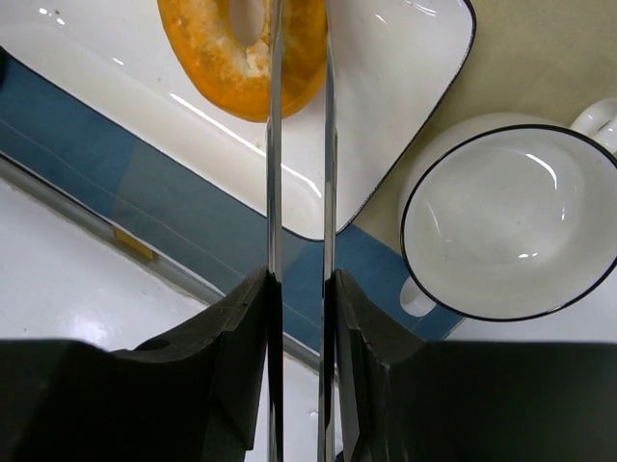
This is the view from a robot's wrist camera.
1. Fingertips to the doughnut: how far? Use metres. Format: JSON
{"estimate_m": 0.102}
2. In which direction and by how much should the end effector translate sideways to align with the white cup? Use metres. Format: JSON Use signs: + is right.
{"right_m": 0.118}
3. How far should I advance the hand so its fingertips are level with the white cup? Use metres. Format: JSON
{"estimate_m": 0.075}
